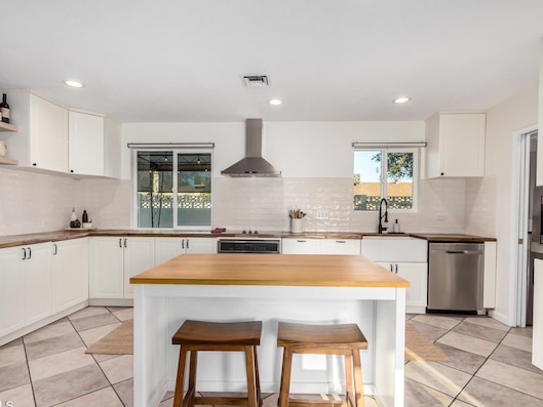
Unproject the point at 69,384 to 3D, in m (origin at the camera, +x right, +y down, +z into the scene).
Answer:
(-1.46, 1.31, 2.09)

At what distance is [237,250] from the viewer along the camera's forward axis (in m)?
3.66

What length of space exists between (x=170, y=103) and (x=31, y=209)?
214 centimetres

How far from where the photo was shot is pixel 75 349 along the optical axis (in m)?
2.63

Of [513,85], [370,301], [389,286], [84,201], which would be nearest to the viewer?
[389,286]

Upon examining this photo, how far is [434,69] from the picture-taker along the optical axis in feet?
8.52

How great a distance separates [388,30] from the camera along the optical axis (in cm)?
202

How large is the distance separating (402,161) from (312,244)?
1905mm

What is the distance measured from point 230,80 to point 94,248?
2763mm

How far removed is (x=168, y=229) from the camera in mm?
4407

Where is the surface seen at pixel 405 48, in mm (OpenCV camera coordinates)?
(1025, -1182, 2259)

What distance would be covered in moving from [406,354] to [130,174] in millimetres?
4162

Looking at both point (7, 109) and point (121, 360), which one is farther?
point (7, 109)

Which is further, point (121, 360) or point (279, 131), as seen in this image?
point (279, 131)

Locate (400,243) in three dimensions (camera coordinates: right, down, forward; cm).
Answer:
(161, 50, 365)

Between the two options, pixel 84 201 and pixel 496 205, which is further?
pixel 84 201

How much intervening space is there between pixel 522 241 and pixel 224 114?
3.82m

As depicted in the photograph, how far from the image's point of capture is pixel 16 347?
2.66m

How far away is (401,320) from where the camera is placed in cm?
157

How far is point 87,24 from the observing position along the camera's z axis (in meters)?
1.96

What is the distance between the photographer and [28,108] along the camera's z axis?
310 cm

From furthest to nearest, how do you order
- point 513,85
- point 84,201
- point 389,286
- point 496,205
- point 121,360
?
point 84,201 > point 496,205 > point 513,85 > point 121,360 > point 389,286

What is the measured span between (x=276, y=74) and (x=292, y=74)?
0.14m
